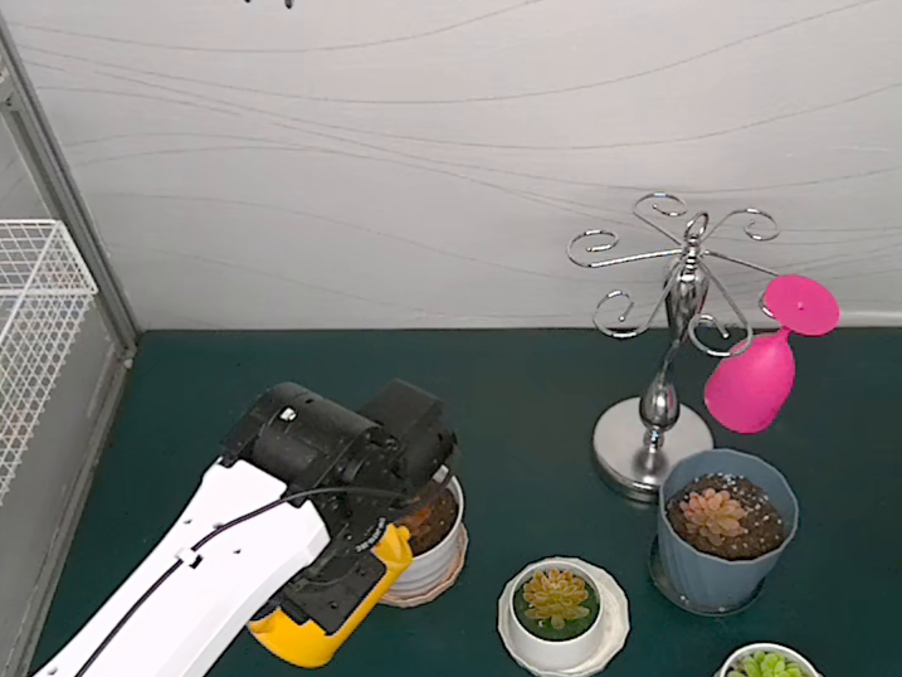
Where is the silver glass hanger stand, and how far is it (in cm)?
(629, 447), 110.0 cm
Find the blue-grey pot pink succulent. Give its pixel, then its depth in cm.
(726, 516), 93.0 cm
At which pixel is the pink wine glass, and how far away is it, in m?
(746, 389), 0.967 m
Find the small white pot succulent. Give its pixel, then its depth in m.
(566, 619), 0.895 m
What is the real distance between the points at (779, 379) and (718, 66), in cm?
34.2
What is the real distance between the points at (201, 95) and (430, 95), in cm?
25.1
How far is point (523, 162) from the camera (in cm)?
108.1
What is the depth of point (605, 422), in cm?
111.8
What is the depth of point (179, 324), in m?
1.249
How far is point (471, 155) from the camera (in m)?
1.074
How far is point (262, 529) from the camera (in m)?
0.474
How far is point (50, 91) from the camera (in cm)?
100.1
